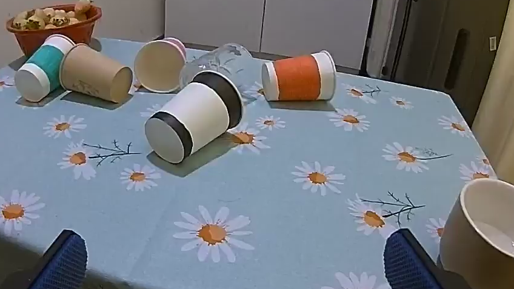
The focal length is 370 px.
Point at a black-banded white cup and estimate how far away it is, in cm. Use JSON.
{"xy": [195, 122], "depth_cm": 36.4}
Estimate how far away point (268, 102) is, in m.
0.514
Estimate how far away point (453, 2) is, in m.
1.008
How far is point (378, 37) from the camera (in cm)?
153.4
